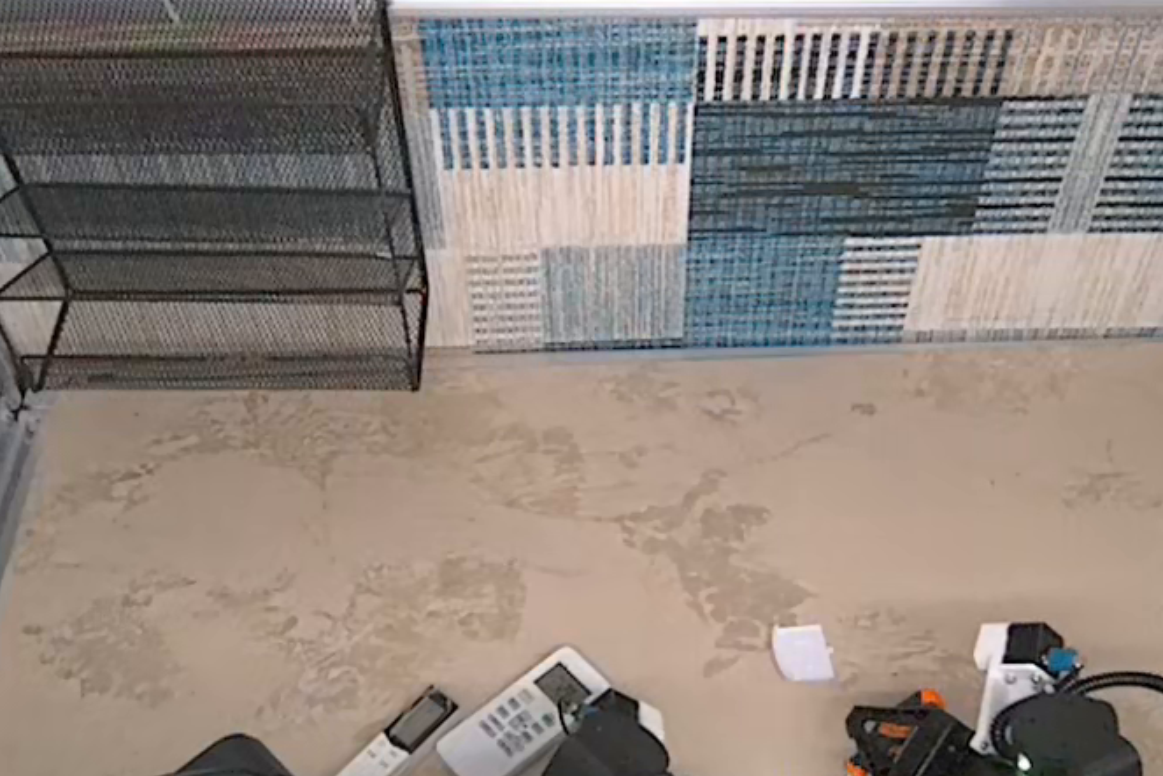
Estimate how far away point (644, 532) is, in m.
1.119
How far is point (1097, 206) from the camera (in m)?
1.175
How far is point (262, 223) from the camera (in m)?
1.157
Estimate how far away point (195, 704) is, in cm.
101.1
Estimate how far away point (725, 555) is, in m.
1.098
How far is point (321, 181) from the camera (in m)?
1.131
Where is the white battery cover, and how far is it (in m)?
(802, 650), 1.041 m
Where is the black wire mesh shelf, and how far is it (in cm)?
(169, 188), 112.5 cm
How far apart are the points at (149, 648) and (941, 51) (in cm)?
78.3
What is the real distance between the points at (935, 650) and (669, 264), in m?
0.424
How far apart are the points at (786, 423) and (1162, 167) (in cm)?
39.0
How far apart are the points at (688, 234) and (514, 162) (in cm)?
17.1
